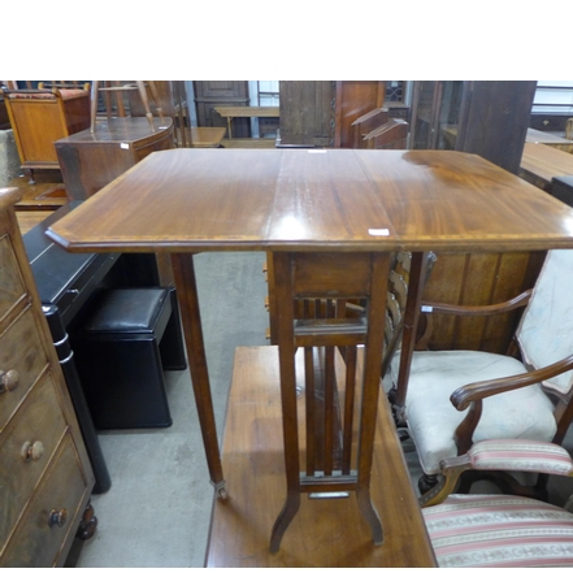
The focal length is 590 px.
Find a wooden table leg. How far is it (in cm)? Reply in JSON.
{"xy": [330, 343], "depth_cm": 97.8}
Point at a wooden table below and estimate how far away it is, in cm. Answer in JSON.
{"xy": [315, 516], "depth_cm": 129.0}
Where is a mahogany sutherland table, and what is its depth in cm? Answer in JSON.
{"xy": [317, 267], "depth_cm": 90.0}
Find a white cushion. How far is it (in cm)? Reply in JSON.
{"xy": [572, 298], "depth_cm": 157.1}
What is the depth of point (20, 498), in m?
1.280
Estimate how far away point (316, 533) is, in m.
1.256
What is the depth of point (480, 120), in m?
1.953
